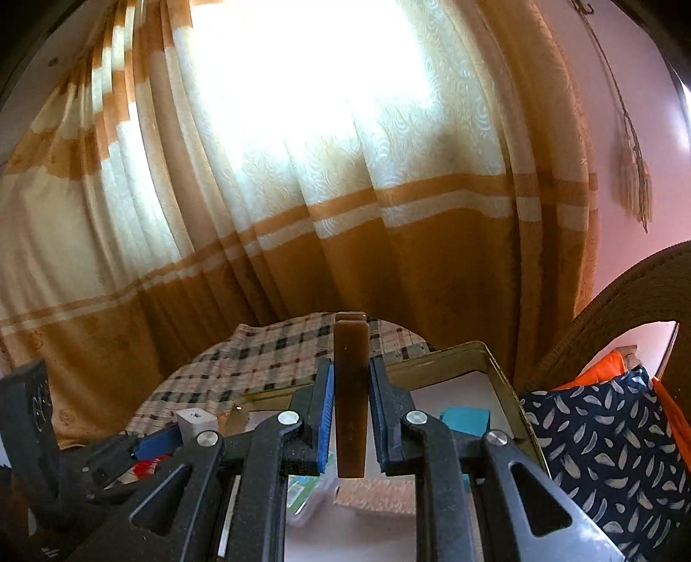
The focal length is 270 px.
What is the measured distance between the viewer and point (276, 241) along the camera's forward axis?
551 millimetres

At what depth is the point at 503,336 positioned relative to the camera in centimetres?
42.4

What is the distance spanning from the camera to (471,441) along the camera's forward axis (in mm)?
66

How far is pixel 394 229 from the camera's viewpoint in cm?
42.3

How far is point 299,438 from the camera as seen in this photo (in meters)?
0.072

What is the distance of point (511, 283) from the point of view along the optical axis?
0.373 m

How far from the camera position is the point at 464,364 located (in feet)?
0.800

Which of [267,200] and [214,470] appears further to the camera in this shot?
[267,200]

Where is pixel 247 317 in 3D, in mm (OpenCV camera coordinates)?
(-292, 55, 726)

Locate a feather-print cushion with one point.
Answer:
[604,440]

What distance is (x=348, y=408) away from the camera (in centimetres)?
10.8

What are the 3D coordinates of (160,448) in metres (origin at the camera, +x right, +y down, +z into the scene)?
(-0.141, 0.113, 0.138)

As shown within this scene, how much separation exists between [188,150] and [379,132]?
1.687 feet

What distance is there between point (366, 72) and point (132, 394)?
144.5 cm

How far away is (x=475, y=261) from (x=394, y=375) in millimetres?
301

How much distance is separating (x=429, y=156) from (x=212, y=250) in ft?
1.862

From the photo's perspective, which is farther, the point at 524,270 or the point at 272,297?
the point at 272,297

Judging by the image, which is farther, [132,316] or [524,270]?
[132,316]
